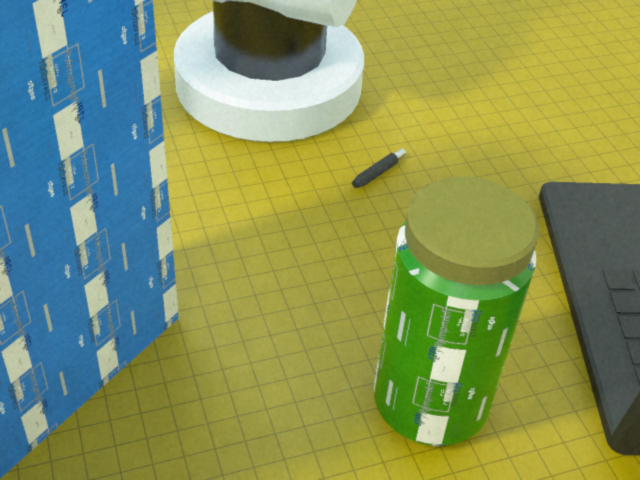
The camera depth at the jar at (453, 307) is 40.8 centimeters.
Going straight from the plug at (378, 168) to the jar at (453, 307) covers 24.3 centimeters.
In camera coordinates, the plug at (378, 168) has a depth of 63.7 centimeters.
Measured point to point, the spot at pixel (638, 318) and the spot at pixel (546, 304) are 5.4 centimeters apart.
From the camera, the spot at pixel (638, 318) is more distant than the spot at pixel (511, 265) by 14.8 centimeters.
